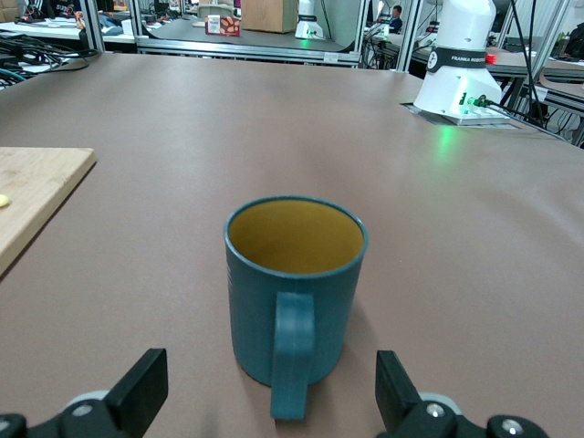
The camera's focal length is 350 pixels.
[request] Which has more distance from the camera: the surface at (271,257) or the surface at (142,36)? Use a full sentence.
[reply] From the camera's viewpoint, the farther of the surface at (142,36) and the surface at (271,257) is the surface at (142,36).
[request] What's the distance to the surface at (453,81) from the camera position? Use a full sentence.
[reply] The surface at (453,81) has a depth from the camera of 78.8 centimeters.
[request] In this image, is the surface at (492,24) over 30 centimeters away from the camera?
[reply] Yes.
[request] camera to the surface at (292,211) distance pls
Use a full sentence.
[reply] Looking through the camera, the surface at (292,211) is about 23.6 centimeters away.
